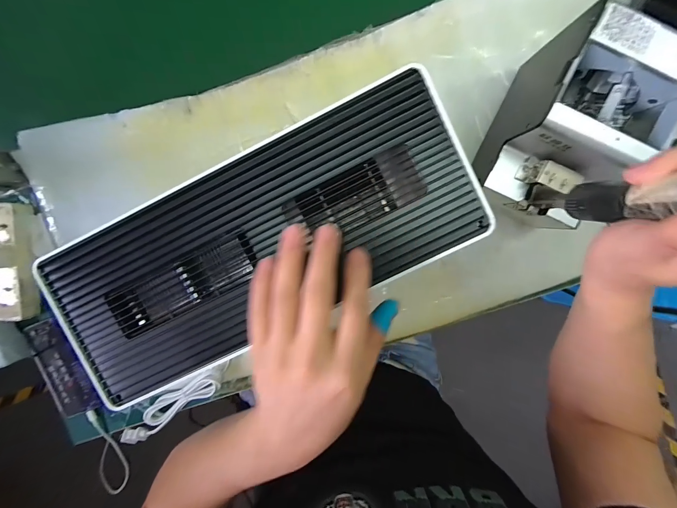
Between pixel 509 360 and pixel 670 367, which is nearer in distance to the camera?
pixel 509 360

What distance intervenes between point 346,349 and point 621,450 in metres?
0.304

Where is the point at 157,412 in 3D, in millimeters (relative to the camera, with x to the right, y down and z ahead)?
(-287, 251, 477)

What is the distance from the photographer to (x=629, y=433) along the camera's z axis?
0.949 ft

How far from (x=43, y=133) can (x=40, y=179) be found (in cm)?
6.8

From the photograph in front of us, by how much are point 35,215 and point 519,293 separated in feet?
2.383

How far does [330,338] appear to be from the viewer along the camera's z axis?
7.60 inches

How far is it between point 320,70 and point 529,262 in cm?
39.5

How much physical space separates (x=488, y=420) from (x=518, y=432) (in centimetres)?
6.0

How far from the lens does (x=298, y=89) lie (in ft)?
1.350

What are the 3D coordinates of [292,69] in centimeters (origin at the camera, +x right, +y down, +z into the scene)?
(-6.2, -25.0, 40.7)

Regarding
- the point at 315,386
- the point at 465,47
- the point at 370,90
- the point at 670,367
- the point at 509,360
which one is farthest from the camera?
the point at 670,367

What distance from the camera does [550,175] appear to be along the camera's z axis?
326 mm

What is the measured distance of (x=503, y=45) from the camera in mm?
407

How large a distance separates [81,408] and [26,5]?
2.431 ft

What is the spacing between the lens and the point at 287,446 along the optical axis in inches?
8.23

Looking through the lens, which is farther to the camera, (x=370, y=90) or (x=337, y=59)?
(x=337, y=59)

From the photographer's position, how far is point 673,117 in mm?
291

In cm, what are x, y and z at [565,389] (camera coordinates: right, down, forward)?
(24.8, 14.8, 32.9)

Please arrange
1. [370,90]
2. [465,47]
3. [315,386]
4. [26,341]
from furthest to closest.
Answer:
[26,341] → [465,47] → [370,90] → [315,386]

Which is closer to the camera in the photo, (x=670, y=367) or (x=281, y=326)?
(x=281, y=326)

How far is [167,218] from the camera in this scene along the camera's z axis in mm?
241

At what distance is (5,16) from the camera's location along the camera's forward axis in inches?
21.02
